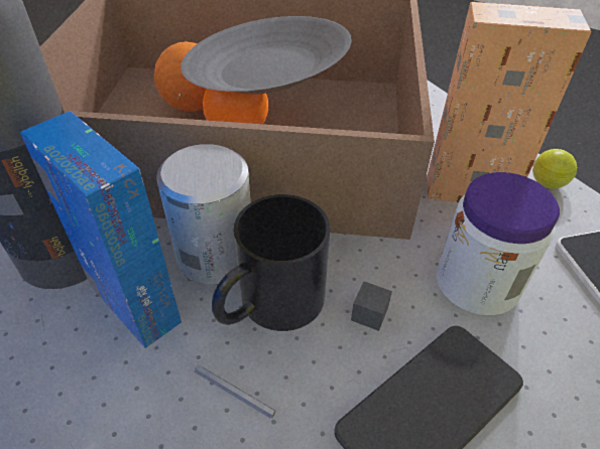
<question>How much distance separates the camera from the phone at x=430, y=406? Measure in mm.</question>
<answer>384 mm.</answer>
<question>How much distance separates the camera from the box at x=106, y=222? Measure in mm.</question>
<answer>321 mm.</answer>
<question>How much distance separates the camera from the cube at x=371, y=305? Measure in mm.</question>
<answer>425 mm.</answer>
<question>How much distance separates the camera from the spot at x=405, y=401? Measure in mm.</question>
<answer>386 mm.</answer>
